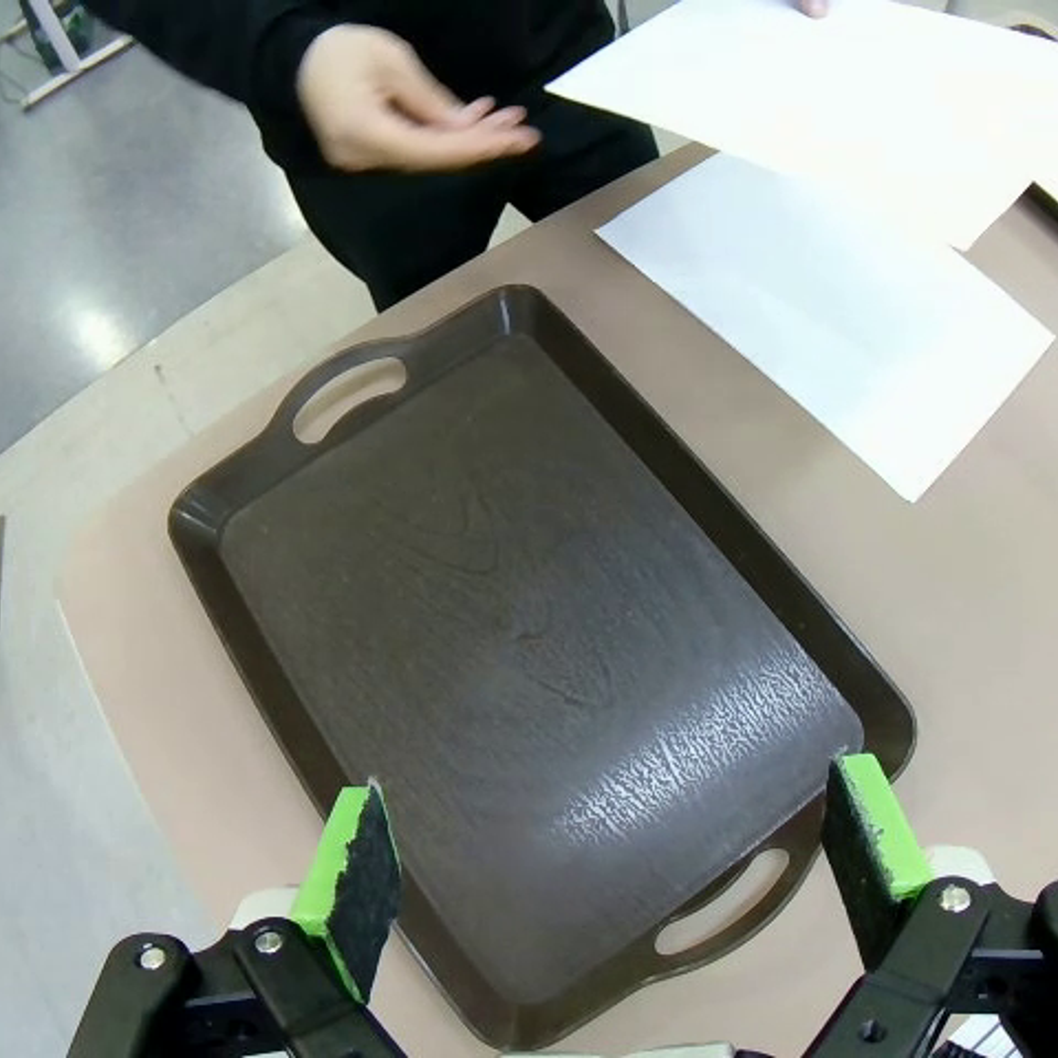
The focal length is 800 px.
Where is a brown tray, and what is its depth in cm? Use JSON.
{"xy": [488, 600], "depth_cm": 46.0}
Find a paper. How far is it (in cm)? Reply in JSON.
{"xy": [895, 342], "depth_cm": 52.0}
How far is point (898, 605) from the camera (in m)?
0.451
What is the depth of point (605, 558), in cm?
46.6
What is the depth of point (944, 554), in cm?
46.1
